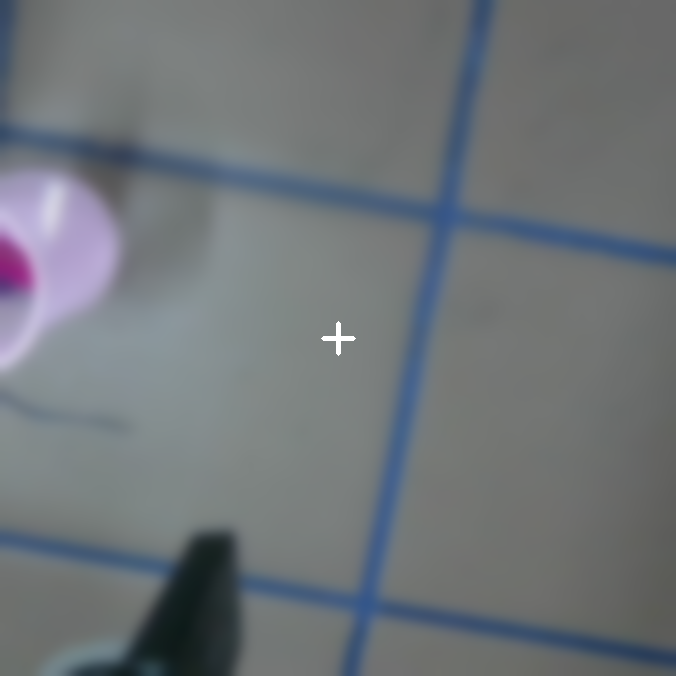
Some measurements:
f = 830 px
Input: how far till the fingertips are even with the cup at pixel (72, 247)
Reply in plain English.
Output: Estimated 245 mm.
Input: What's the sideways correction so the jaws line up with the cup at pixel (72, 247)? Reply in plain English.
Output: Maybe 182 mm to the left.
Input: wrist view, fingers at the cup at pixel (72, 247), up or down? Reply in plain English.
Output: Up from the camera's view.
